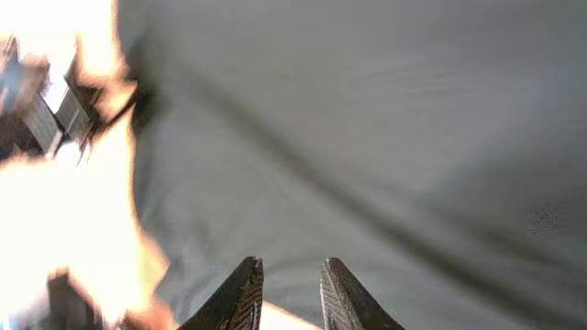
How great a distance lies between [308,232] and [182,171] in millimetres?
208

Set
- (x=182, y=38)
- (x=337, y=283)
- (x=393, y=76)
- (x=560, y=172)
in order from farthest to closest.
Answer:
(x=182, y=38)
(x=393, y=76)
(x=560, y=172)
(x=337, y=283)

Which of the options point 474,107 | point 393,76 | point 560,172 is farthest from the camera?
point 393,76

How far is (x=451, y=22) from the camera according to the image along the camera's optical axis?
0.176 meters

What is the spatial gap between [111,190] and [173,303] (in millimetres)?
255

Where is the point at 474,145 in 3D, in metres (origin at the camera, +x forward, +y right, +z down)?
(0.175, 0.109, -0.011)

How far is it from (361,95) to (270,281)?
0.204 m

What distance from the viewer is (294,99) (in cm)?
25.8

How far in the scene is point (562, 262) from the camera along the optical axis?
15.5 centimetres

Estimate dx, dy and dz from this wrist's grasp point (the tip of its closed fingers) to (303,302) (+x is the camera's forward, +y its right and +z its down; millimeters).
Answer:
(182, 12, 94)

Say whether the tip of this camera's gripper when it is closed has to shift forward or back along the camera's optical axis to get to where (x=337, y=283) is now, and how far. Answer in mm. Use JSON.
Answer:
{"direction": "back", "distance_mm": 23}

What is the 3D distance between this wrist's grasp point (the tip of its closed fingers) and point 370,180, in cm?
14.1

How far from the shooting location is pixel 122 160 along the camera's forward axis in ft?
1.677

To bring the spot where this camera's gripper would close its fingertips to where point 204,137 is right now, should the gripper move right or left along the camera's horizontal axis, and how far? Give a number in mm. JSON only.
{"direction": "left", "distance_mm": 101}

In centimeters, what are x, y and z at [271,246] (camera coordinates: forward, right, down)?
(29.6, -2.0, 8.2)

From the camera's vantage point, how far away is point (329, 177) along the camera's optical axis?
243 millimetres

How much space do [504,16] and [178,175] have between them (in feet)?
1.205

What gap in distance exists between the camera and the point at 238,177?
0.316m

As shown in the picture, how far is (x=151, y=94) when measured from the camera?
0.419m

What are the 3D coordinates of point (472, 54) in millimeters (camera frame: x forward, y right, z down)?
(171, 105, -63)

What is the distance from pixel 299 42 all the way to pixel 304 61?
17 mm

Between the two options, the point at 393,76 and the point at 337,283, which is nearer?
the point at 337,283

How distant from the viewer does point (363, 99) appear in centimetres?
21.7

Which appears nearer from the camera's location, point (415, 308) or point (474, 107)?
point (474, 107)

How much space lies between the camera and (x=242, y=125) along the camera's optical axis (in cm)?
30.4

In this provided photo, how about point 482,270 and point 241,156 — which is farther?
point 241,156

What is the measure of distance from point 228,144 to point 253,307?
25.2cm
